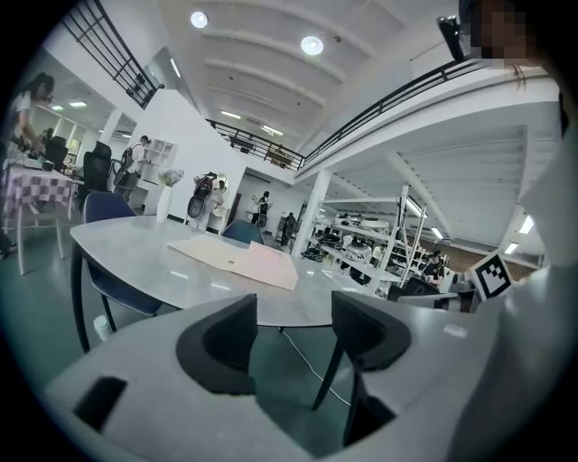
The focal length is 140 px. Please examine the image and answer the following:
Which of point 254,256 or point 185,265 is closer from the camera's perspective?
point 185,265

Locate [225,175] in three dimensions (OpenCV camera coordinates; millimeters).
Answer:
(-1768, -1405, 3236)

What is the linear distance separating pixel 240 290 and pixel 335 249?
7.279ft

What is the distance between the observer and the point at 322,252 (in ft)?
9.279

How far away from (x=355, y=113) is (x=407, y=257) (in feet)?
15.016

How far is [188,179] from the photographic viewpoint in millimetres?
2955

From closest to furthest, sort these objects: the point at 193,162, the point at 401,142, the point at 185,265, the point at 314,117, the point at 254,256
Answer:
the point at 185,265, the point at 254,256, the point at 401,142, the point at 193,162, the point at 314,117

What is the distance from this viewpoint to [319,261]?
277.3 cm

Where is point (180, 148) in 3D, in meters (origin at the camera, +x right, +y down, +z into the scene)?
(-3.001, -2.153, 2.709)

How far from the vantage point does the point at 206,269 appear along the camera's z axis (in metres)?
0.403

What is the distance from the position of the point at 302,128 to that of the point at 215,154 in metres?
5.508

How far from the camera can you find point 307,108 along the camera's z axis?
4.942m

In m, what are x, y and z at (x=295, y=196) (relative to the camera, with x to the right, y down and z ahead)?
(0.138, -1.480, 6.057)

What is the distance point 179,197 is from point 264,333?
3.837 metres

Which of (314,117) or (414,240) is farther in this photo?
(314,117)

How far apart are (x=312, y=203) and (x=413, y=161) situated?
212.3 cm

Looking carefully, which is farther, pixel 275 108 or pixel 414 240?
pixel 275 108

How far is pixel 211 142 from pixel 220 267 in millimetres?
4005

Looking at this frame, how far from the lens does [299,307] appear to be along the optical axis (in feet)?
1.280

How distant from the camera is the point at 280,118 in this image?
6.081 metres

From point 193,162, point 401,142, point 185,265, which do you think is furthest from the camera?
point 193,162

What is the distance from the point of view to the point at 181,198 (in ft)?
9.853

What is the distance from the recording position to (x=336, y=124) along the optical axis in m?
4.293
